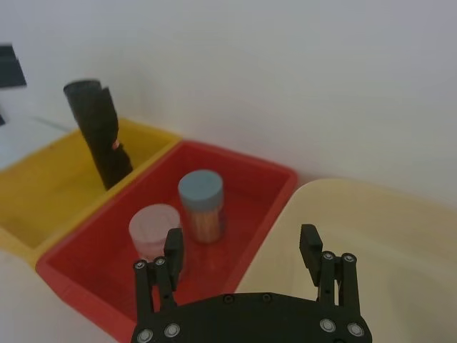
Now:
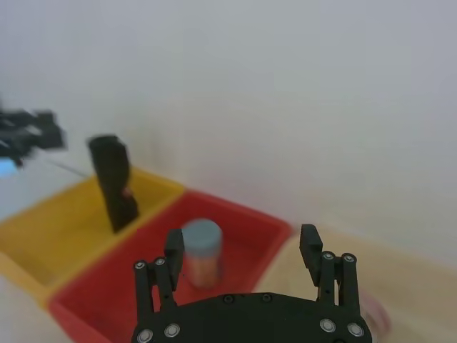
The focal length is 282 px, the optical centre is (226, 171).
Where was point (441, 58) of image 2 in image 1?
out of view
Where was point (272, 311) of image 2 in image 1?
on the gripper
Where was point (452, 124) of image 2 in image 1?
out of view
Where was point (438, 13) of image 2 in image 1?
out of view
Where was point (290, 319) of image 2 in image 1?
on the gripper
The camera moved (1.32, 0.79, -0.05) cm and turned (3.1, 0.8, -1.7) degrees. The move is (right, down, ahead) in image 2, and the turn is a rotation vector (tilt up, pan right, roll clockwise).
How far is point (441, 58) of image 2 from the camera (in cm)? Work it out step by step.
Match in image 1: out of view, so can't triangulate
Estimated depth: about 24.7 cm
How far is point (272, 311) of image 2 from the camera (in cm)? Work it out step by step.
Match in image 1: it moves with the camera, so can't triangulate
Estimated depth: about 10.6 cm
